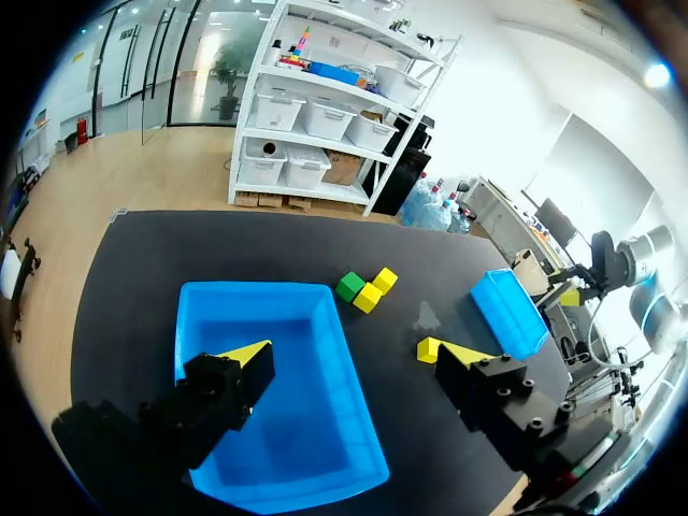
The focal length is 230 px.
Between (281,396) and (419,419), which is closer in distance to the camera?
(281,396)

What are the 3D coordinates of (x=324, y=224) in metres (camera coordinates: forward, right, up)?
(0.453, -0.061, 0.078)

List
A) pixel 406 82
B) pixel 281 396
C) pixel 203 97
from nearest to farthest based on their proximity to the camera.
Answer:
pixel 281 396 → pixel 406 82 → pixel 203 97

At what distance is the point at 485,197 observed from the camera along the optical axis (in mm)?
2927

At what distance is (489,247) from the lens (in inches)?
30.61

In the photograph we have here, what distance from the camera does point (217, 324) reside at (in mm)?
236

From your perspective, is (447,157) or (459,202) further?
(447,157)

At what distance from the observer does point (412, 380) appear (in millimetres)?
296

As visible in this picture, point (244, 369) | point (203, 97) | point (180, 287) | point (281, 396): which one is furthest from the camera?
point (203, 97)

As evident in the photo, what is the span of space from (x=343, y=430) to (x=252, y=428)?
0.335 ft

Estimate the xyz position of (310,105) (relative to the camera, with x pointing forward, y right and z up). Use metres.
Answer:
(1.150, -0.276, 0.978)

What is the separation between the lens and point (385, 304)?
37.5cm

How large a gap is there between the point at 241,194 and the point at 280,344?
1.498 metres

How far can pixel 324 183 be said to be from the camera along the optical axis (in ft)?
5.626

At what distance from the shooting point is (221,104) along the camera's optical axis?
1910 mm

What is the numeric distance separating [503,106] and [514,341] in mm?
2962

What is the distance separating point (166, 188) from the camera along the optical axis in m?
1.202

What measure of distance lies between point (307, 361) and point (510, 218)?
334.9 cm

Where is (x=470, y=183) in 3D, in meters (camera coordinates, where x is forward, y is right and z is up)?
(2.682, 1.589, 1.086)

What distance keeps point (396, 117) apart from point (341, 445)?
2029 mm

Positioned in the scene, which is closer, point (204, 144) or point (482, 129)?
point (204, 144)

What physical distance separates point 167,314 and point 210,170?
72.88 inches

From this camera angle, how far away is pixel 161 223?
284 millimetres
